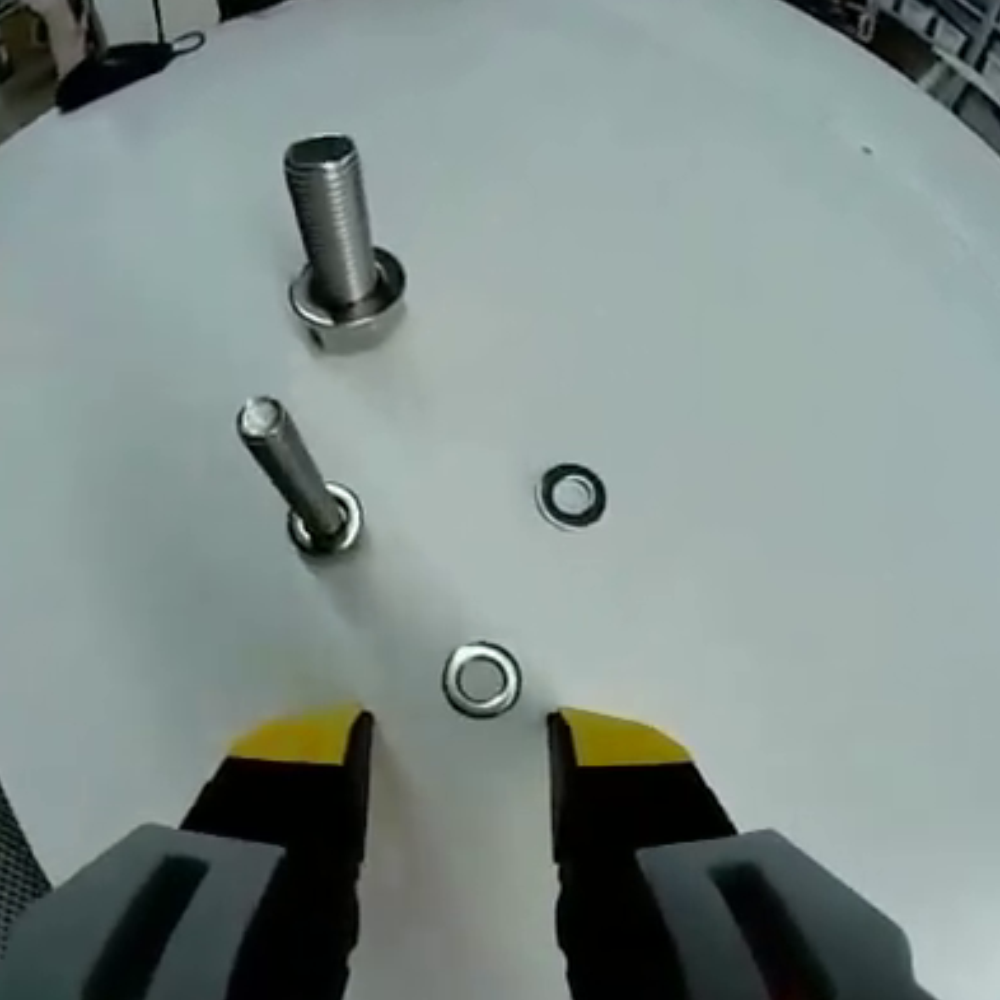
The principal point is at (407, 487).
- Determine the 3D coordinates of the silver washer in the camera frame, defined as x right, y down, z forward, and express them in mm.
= (12, 50, 129)
